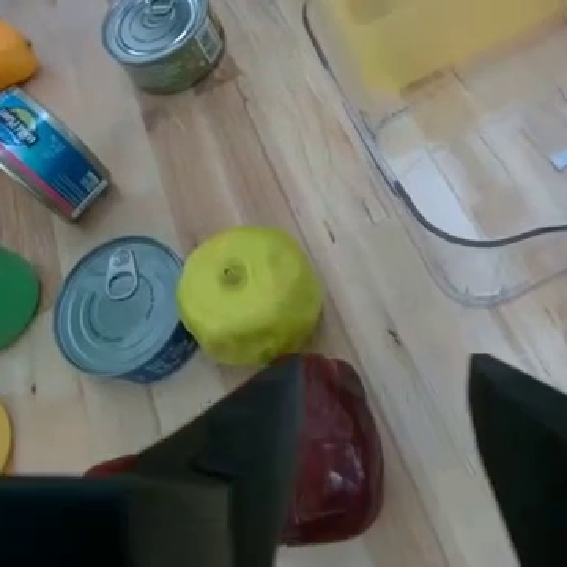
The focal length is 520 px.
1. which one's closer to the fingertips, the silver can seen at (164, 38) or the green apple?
The green apple
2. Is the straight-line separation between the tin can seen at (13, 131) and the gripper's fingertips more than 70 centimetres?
No
